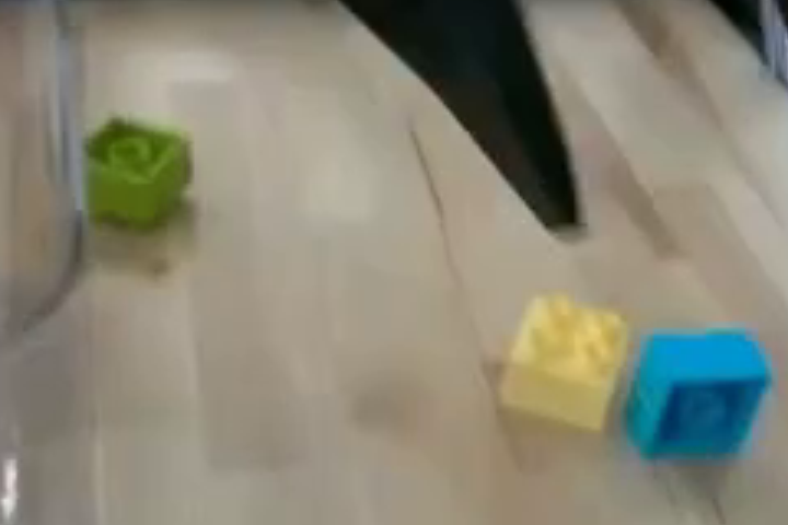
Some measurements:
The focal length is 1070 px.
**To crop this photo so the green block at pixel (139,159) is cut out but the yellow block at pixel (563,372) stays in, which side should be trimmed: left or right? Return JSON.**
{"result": "left"}

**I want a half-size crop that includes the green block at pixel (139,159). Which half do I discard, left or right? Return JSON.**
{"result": "right"}

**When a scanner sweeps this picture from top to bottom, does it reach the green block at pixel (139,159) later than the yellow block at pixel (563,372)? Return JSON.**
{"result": "no"}

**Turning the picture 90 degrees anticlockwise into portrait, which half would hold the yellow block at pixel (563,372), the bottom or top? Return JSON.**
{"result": "top"}

